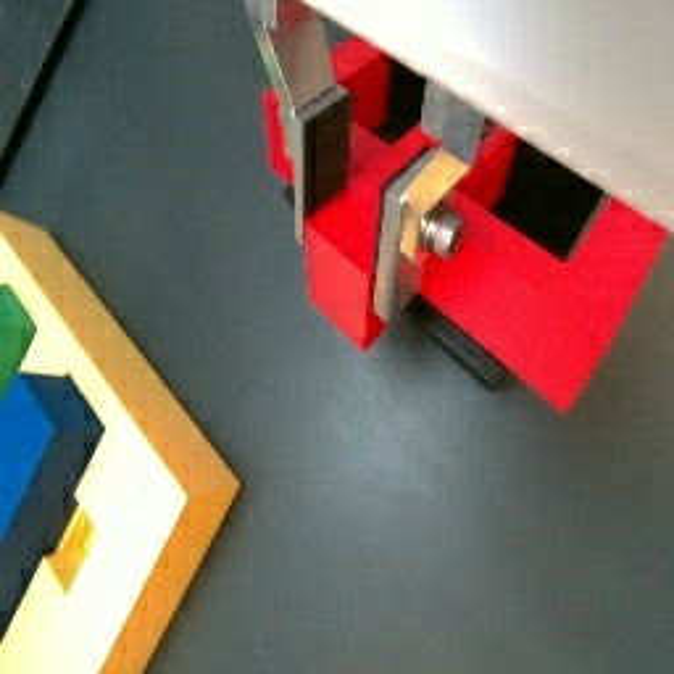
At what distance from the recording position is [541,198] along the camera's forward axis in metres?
0.19

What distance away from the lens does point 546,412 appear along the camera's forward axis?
0.20 m

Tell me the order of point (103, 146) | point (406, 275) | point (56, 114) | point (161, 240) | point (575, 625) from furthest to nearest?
point (56, 114) > point (103, 146) > point (161, 240) > point (575, 625) > point (406, 275)

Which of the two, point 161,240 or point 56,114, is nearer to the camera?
point 161,240

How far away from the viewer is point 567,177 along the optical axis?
17.9 cm

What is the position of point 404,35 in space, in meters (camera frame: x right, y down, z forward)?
(0.013, -0.040, 0.072)

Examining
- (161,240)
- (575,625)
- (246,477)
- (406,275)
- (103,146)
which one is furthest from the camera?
(103,146)

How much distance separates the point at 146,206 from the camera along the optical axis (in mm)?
297

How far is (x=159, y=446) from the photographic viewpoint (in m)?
0.21

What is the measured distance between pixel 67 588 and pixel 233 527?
8.9 centimetres

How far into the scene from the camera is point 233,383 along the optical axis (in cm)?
25.8

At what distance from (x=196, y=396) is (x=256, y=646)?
4.64 inches

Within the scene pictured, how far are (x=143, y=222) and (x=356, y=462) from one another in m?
0.20

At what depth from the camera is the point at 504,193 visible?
7.90 inches

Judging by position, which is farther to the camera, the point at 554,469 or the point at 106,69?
the point at 106,69

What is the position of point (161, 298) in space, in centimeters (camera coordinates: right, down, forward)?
(-11.5, -2.1, 28.4)

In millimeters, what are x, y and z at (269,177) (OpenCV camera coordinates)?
(-38, -78, 265)

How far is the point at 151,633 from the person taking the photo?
0.24 m

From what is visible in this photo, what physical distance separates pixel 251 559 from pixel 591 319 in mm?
198

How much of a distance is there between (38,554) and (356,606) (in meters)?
0.17

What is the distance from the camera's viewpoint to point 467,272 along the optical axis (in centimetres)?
15.8

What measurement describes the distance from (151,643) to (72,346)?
0.14 metres

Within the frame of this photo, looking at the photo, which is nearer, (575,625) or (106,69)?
(575,625)
